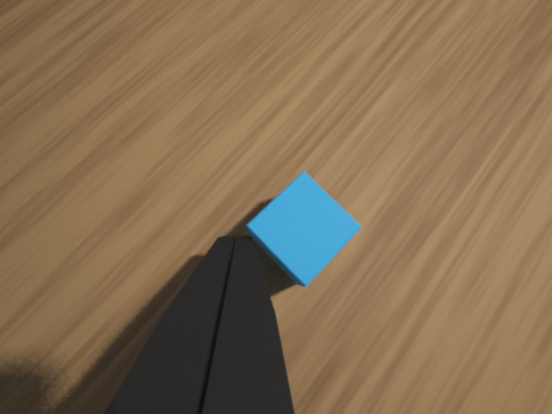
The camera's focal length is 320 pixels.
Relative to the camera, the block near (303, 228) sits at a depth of 15.7 cm.
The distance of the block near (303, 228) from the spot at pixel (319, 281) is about 4.9 cm.
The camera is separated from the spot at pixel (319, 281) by 19.2 cm.
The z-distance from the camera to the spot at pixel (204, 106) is 21.1 cm.
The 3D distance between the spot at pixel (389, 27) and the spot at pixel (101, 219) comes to 23.5 cm.
